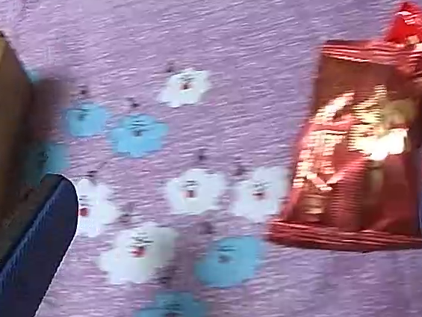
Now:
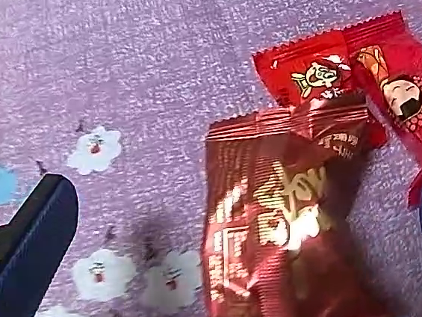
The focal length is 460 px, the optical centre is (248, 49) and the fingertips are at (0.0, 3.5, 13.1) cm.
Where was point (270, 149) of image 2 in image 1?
[376, 74]
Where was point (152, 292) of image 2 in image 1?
[241, 203]
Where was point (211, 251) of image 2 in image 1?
[306, 146]
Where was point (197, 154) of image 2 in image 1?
[279, 88]
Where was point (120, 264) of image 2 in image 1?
[211, 180]
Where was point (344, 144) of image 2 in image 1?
out of view
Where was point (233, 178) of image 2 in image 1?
[339, 90]
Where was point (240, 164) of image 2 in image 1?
[348, 80]
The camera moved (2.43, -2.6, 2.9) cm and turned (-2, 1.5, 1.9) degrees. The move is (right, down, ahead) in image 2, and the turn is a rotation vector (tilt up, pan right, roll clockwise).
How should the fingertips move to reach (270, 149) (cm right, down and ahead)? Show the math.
Same point in image 1: (376, 74)
Lens distortion: small
Without the rotation = (376, 74) rotated by (2, -1.5, -1.9) degrees = (363, 54)
Shift in y = 54 − 149 = -95 px
Pixels from centre = 54 − 49 = 5 px
Depth = (focal length × move down − pixels from centre × move ahead) ÷ shift = (460 × (-2.6) − 5 × 2.9) ÷ (-95) = (-1196 − 14.5) ÷ (-95) = -1210.5 ÷ (-95) = 12.7 cm
Right of the camera = (x − centre x) × depth ÷ focal length = (270 − 248) × 12.7 ÷ 460 = 0.6 cm
Down from the camera = (y − centre y) × depth ÷ focal length = (149 − 49) × 12.7 ÷ 460 = 2.8 cm
From the fingertips = (right, down, depth) − fingertips = (0.6, 2.8, 12.7) − (0.0, 3.5, 13.1) = (0.6, -0.7, -0.4) cm
Between the fingers? yes
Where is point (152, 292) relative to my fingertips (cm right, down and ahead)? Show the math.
Same point in image 1: (241, 203)
Lens distortion: too large to triangulate
Depth ≈ 12.3 cm
Right of the camera ≈ -2.9 cm
Down from the camera ≈ 7.3 cm
From the fingertips = (right, down, depth) − fingertips = (-2.9, 7.3, 12.3) − (0.0, 3.5, 13.1) = (-2.9, 3.8, -0.8) cm
Between the fingers? no
